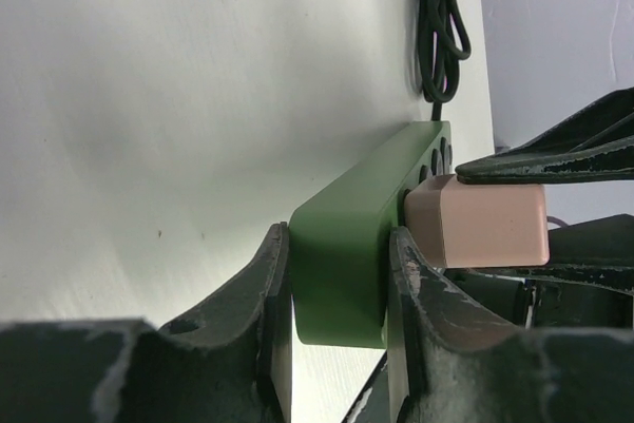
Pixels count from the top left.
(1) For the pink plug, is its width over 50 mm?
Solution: No
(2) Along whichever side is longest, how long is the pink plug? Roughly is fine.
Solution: Estimated 44 mm.
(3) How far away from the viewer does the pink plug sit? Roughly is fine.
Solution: 148 mm or so.
